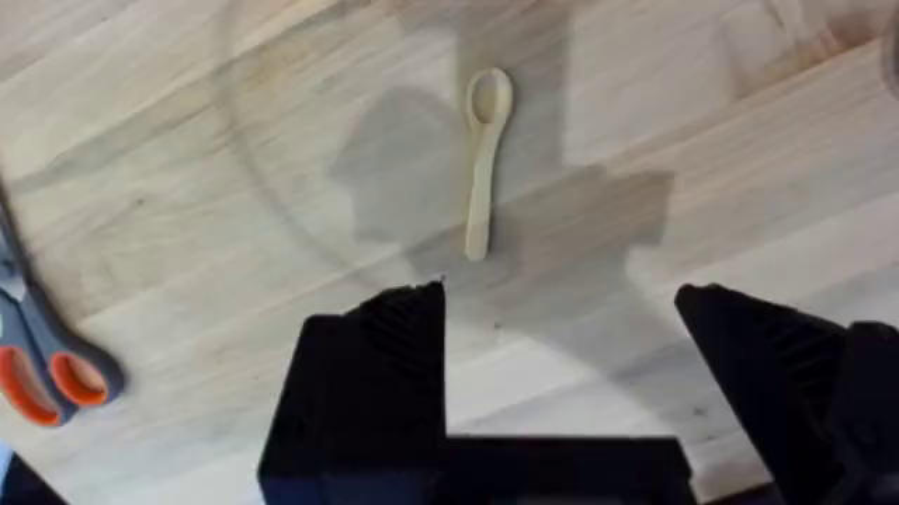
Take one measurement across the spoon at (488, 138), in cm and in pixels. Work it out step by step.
Physical span ≈ 10.7 cm
Opposite edges: (488, 251), (489, 68)
Apparent span = √((489 − 488)² + (251 − 68)²) = 183 px
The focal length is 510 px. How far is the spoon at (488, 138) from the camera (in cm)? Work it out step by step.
Depth = focal length × physical span ÷ apparent span = 510 × 10.7 ÷ 183 = 29.8 cm
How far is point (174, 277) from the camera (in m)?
0.328
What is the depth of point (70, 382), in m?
0.346
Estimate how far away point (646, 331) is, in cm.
33.9
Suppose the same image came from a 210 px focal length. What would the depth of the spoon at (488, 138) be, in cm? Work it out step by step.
Depth = focal length × physical span ÷ apparent span = 210 × 10.7 ÷ 183 = 12.3 cm
